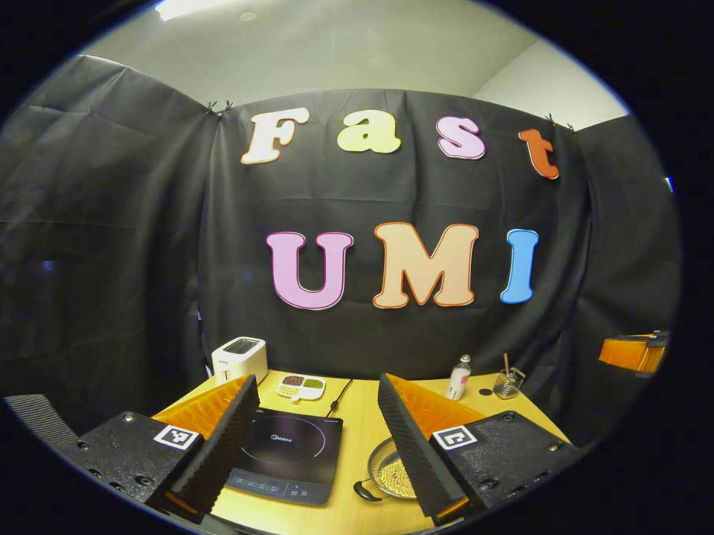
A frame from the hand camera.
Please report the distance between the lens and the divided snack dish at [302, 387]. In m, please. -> Somewhere near 0.684 m.
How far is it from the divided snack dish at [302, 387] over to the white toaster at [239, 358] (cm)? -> Around 23.3 cm, point to point.
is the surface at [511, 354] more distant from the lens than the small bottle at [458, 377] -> yes
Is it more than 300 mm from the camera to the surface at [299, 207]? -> yes
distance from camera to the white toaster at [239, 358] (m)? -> Looks like 0.597 m.
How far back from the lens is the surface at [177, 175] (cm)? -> About 70.0 cm from the camera.
